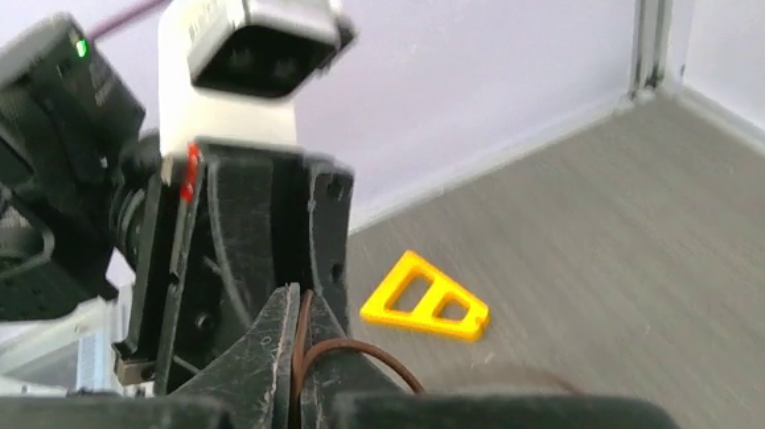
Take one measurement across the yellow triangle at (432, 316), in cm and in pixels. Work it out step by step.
Actual size ≈ 11.4 cm
Edge pixels: (383, 281), (465, 340)
Size in the image = √((465 − 383)² + (340 − 281)²) = 101 px
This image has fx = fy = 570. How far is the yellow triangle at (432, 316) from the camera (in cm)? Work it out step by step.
Depth = focal length × actual size ÷ size in the image = 570 × 11.4 ÷ 101 = 64.3 cm
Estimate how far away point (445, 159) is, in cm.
80.1
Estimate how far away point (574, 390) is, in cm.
50.7
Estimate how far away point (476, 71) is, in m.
0.722
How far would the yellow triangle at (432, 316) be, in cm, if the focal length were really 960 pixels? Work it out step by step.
Depth = focal length × actual size ÷ size in the image = 960 × 11.4 ÷ 101 = 108.4 cm
